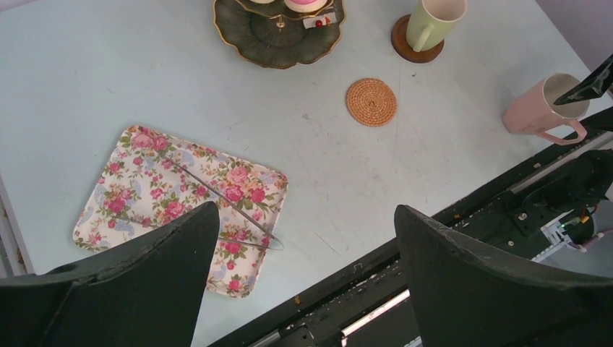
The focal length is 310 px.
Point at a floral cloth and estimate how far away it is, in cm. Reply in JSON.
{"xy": [145, 193], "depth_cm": 51.5}
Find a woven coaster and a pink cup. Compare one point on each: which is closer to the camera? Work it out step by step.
Woven coaster: pixel (371, 97), depth ≈ 59.2 cm
Pink cup: pixel (533, 116), depth ≈ 53.0 cm
Comparison: 53.0 < 59.2
Closer to the camera: pink cup
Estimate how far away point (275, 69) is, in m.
0.591
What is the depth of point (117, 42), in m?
0.576
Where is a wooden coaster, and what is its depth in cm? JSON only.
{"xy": [424, 57], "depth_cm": 61.7}
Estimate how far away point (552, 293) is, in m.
0.052
